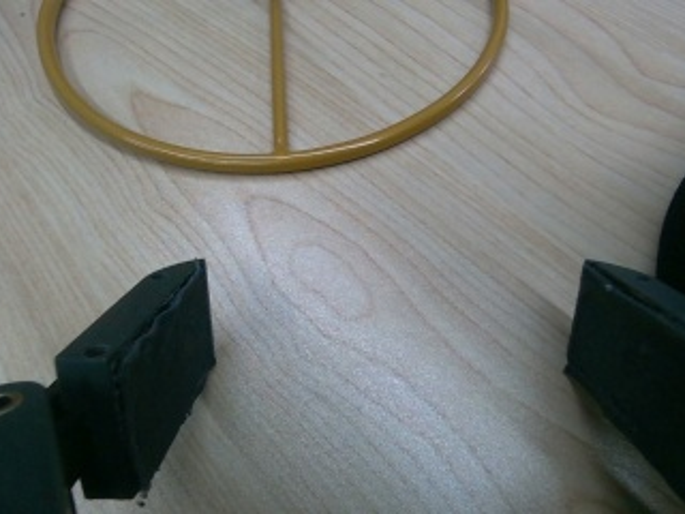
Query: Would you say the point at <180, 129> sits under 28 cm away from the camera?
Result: yes
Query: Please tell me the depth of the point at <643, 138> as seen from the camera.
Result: ~13.1 cm
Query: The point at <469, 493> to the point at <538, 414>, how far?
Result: ~2.2 cm
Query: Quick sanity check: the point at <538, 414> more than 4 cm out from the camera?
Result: yes
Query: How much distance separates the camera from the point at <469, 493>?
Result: ~8.9 cm
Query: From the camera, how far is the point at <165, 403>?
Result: ~7.0 cm
